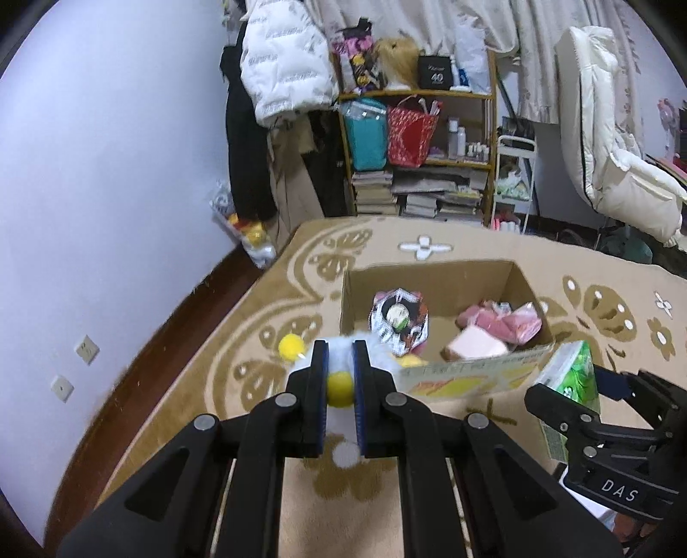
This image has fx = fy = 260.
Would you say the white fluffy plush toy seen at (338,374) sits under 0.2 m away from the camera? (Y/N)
Y
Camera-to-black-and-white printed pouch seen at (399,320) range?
The black-and-white printed pouch seen at (399,320) is at a depth of 0.274 m.
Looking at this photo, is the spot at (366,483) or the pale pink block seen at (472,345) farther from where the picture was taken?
Seen from the camera, of the spot at (366,483) and the pale pink block seen at (472,345) the further one is the pale pink block seen at (472,345).
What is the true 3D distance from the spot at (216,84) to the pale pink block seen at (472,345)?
The pale pink block seen at (472,345) lies at a distance from the spot at (216,84) of about 1.479 m.
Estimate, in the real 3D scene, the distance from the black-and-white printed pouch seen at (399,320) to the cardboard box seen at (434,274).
Straight-line distance, the black-and-white printed pouch seen at (399,320) to the cardboard box seen at (434,274): 0.107 m.
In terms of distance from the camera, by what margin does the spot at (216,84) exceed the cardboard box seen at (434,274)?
The range offset of the spot at (216,84) beyond the cardboard box seen at (434,274) is 0.608 m.
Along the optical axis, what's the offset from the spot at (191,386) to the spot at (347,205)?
Compared with the spot at (191,386), the spot at (347,205) is farther from the lens by 0.966 m.
